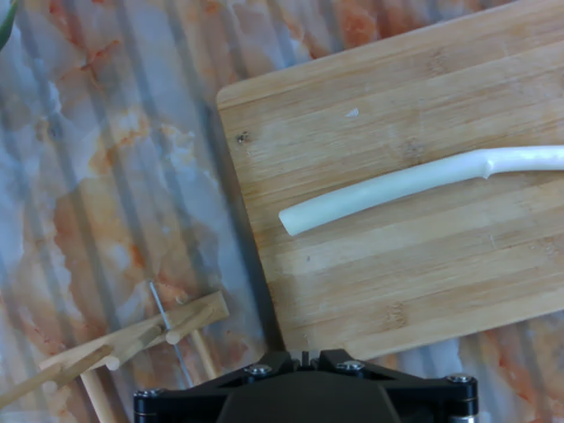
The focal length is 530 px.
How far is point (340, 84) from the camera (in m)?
0.41
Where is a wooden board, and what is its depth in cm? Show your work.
Pixel: (479, 254)
Endpoints: (427, 29), (504, 323)
Size in the image = √((504 − 427)² + (323 − 29)²) = 304 px
Physical size ≈ 23.5 cm
Depth = focal length × physical size ÷ size in the image = 530 × 23.5 ÷ 304 = 41.0 cm
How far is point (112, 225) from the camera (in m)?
0.44
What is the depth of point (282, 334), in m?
0.42
